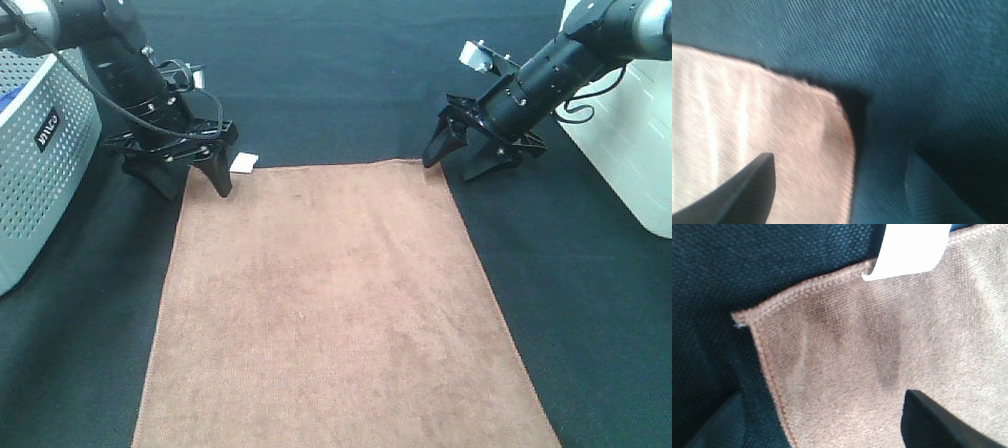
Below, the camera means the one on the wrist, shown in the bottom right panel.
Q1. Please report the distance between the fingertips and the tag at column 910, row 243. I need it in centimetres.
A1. Around 7.8 cm.

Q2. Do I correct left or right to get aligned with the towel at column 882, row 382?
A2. Right.

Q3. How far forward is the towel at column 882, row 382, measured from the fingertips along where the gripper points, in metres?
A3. Around 0.017 m.

